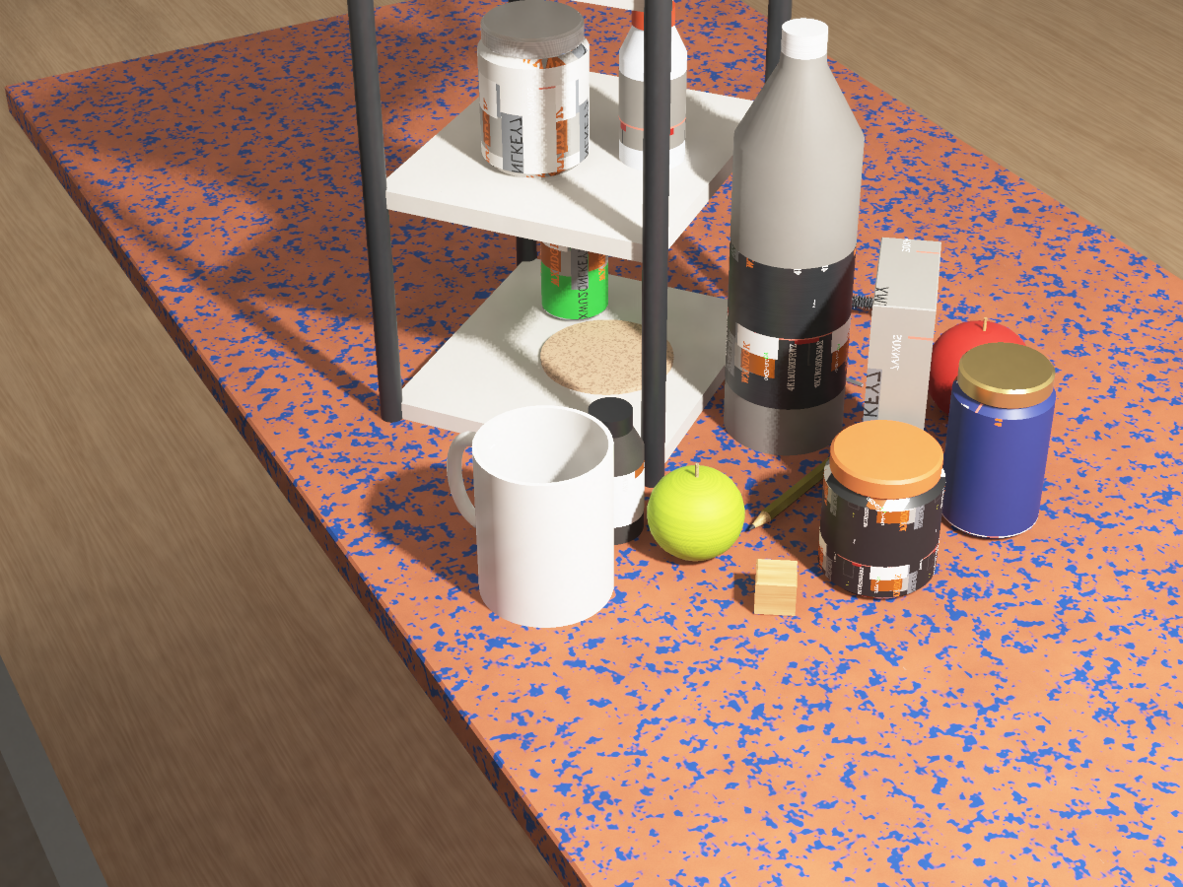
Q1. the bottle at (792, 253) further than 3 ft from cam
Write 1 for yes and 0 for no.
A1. 1

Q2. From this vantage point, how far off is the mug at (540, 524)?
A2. 4.1 ft

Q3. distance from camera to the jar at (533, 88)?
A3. 4.5 ft

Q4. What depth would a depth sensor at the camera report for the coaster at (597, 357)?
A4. 5.0 ft

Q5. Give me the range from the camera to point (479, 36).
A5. 6.8 ft

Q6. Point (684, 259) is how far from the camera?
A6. 5.5 ft

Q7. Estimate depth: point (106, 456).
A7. 8.5 ft

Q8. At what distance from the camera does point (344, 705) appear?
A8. 7.3 ft

